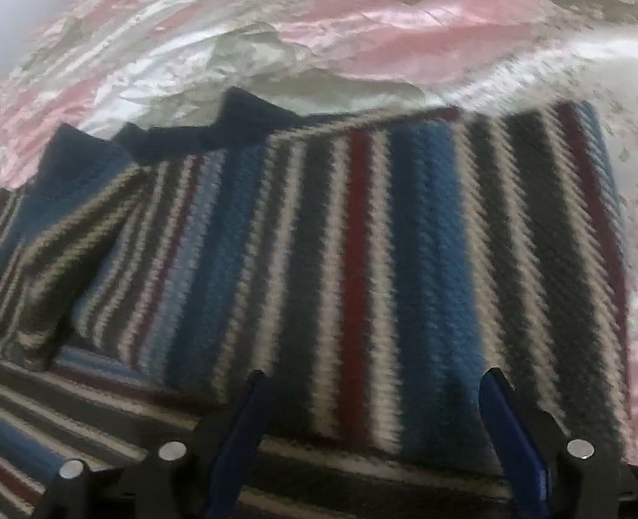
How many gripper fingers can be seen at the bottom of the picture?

There are two gripper fingers.

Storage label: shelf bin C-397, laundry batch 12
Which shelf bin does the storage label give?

Bin C-397

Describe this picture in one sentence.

A striped knit garment in blue, dark grey, cream and red lies partly folded on a shiny pink, white and green cover, with two dark gripper fingers in front of it.

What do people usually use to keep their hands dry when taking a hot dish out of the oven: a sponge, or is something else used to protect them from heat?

Oven gloves, to protect from heat

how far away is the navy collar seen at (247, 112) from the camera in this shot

I'd say 237mm.

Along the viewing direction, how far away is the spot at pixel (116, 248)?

231mm from the camera.

